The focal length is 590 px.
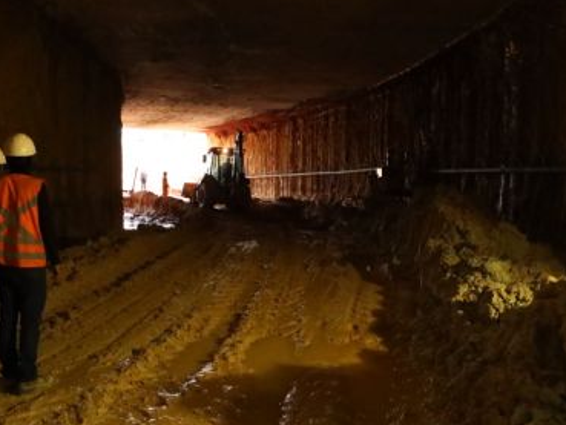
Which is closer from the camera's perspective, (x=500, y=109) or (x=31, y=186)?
(x=31, y=186)

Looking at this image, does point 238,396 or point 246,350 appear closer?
point 238,396

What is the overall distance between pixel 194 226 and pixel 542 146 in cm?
684

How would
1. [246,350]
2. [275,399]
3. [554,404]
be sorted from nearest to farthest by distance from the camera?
[554,404], [275,399], [246,350]

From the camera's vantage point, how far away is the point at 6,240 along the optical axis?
14.2ft

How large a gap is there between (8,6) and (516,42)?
657cm

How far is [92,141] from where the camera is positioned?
10.4 metres

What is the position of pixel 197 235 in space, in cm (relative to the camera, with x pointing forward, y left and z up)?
(1058, 158, -41)

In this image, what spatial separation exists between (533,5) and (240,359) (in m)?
5.67

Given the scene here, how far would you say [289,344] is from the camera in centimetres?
520

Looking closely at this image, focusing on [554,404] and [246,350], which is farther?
[246,350]

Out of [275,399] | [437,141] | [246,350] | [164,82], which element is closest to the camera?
[275,399]

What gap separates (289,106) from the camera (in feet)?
57.2

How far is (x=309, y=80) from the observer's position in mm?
13203

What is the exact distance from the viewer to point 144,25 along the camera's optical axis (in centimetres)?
897

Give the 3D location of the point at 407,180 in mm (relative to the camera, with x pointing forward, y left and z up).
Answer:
(10945, -2265, 604)

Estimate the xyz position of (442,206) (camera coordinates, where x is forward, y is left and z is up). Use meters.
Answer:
(7.49, -1.99, 0.08)

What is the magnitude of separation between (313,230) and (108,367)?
7.22 metres

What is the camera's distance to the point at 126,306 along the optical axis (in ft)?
20.7

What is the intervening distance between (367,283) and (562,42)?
351 cm

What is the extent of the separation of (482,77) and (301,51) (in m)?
3.30

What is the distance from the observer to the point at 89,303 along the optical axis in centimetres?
644

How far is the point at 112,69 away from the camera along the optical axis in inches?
460
